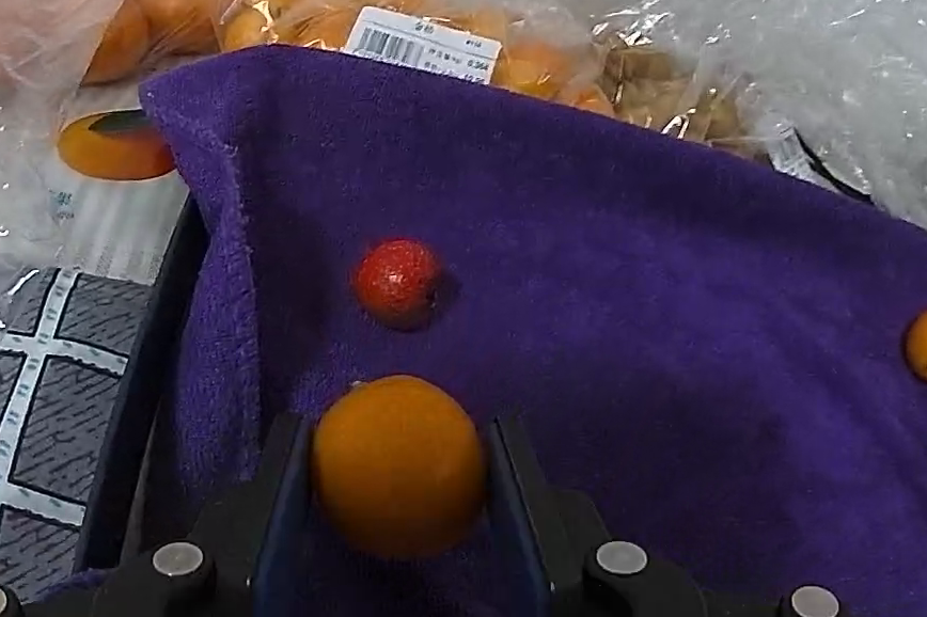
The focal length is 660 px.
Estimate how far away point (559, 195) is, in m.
0.22
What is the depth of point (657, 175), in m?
0.22
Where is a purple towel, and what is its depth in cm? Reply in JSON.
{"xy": [688, 323], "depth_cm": 20.2}
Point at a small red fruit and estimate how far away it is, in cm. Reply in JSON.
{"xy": [397, 280], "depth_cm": 16.2}
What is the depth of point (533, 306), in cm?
19.1
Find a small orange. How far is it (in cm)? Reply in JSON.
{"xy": [397, 458], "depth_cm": 10.4}
